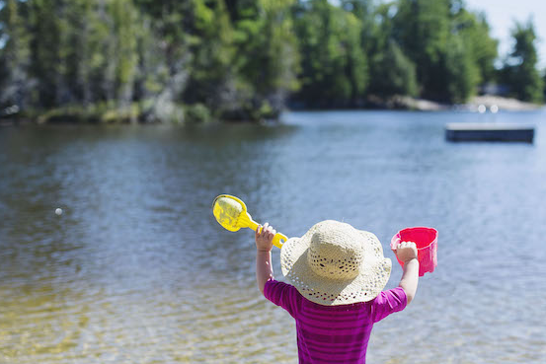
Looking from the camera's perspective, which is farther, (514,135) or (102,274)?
(514,135)

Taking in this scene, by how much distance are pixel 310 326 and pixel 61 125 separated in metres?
51.3

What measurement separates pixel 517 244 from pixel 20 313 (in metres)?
8.88

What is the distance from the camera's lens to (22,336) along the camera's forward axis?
7945mm

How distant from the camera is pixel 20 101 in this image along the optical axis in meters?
56.5

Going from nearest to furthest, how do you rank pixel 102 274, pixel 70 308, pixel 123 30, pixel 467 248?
pixel 70 308 < pixel 102 274 < pixel 467 248 < pixel 123 30

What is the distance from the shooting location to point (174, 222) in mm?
15581

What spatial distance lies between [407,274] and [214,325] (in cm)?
492

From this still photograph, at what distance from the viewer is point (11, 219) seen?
15.6 metres

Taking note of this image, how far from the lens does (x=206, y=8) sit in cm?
6709

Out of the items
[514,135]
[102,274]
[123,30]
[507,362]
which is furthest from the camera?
[123,30]

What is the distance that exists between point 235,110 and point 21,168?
36.6 meters

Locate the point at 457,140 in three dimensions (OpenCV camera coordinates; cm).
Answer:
(1052, -234, 4288)

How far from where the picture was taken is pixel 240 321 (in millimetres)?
8610

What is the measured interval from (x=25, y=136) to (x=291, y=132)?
645 inches

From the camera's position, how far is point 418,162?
99.3 feet

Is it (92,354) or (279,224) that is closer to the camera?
(92,354)

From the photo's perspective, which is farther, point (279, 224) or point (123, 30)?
point (123, 30)

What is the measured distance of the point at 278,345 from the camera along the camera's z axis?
25.1 ft

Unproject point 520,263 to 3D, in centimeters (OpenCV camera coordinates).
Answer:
(395, 131, 1187)

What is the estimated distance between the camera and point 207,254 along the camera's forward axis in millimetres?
12461

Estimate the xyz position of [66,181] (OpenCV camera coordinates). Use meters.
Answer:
(-6.01, -0.02, 21.90)

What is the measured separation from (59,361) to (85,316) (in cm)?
162
